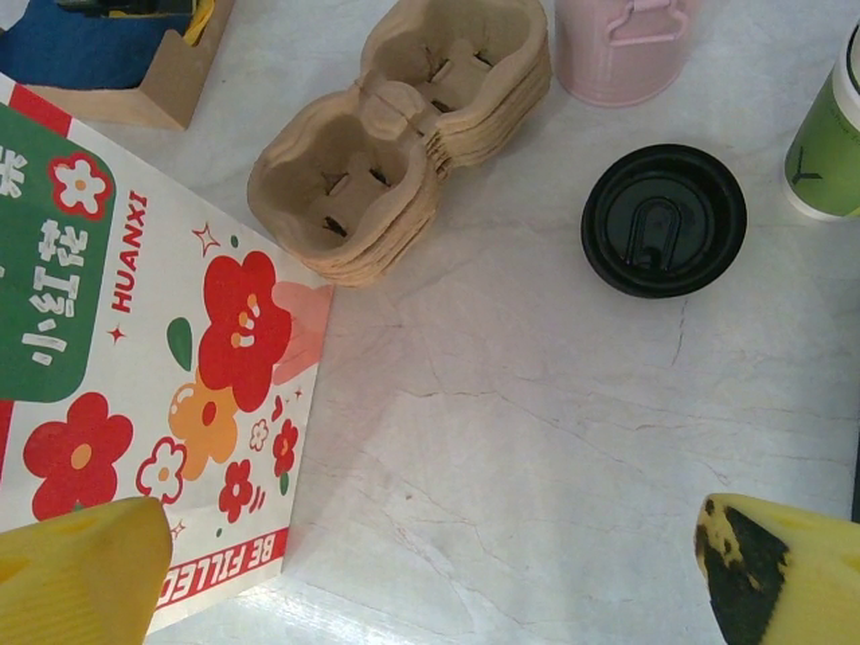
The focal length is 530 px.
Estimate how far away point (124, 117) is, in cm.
47.7
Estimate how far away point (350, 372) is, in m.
0.382
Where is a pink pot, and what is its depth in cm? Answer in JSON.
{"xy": [620, 47], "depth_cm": 32.3}
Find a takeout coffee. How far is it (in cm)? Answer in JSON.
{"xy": [665, 221], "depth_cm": 32.4}
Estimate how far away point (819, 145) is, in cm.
28.0
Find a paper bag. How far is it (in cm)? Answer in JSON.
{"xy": [148, 350], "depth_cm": 22.5}
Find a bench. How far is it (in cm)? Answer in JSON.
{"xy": [538, 444], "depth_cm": 33.9}
